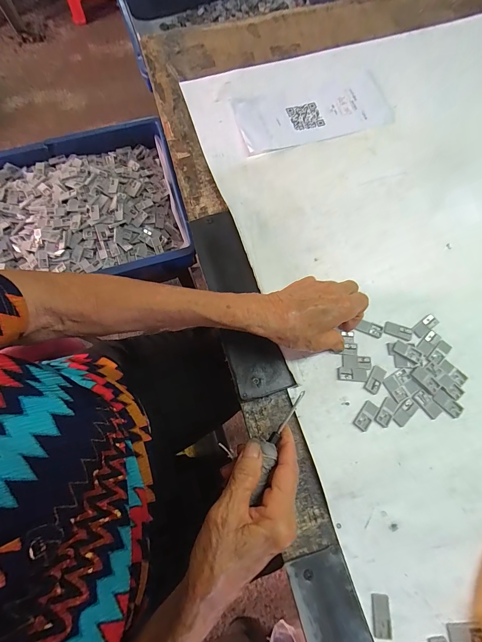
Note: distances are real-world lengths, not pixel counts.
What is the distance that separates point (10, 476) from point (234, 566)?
0.154 metres

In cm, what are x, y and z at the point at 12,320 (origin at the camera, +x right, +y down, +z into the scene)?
(-16.9, -0.1, 22.1)

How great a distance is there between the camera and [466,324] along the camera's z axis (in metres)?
0.323

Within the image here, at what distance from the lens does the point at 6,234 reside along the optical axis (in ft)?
1.679

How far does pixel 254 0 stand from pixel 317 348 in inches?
33.53

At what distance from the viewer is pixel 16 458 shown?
0.644 ft

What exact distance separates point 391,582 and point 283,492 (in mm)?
150

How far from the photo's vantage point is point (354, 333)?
0.320 metres

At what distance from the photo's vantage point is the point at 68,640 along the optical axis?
0.198 metres

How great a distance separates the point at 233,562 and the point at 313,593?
0.376 feet

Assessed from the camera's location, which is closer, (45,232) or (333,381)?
(333,381)

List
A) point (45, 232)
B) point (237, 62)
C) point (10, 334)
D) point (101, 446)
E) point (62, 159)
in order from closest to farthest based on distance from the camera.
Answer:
point (10, 334) < point (101, 446) < point (237, 62) < point (45, 232) < point (62, 159)

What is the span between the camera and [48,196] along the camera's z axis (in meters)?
0.515

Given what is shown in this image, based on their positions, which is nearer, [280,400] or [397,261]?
[280,400]

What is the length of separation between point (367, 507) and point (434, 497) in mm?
65

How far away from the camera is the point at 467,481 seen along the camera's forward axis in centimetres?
28.3

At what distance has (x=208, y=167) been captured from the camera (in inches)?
15.38

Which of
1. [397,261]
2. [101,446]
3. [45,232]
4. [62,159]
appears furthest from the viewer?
[62,159]

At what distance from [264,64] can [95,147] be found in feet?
1.101

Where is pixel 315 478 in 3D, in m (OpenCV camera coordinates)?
(0.070, 0.149, 0.285)

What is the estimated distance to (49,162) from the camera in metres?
0.562

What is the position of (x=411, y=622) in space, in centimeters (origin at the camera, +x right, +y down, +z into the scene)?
(14.4, 25.5, 25.3)

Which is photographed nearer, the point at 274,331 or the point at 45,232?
the point at 274,331
